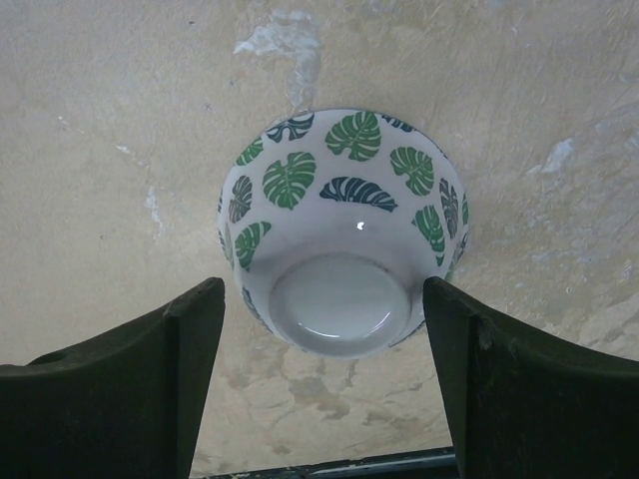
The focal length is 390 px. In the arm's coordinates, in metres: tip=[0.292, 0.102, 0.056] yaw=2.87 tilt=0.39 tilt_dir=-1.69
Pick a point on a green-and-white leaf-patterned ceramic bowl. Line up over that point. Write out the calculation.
Green-and-white leaf-patterned ceramic bowl: pixel (342, 207)
Spot straight below the gripper: (323, 286)
Error right in the image ~ 0.007 m
Error up in the image ~ 0.030 m
Image right, in the arm's axes = (cos(yaw), sin(yaw)) = (cos(2.87), sin(2.87)) = (-0.963, 0.268)
Image up, in the arm's axes = (-sin(yaw), cos(yaw)) = (-0.268, -0.963)
Move = error right * image right + error up * image up = 0.007 * (-0.963, 0.268) + 0.030 * (-0.268, -0.963) = (-0.015, -0.027) m
Target = tip + move = (0.292, 0.102) + (-0.015, -0.027) = (0.277, 0.075) m
Length of the move = sqrt((-0.015)**2 + (-0.027)**2) = 0.031 m
Already lined up (within 0.02 m)? 0.031 >= 0.02, so no
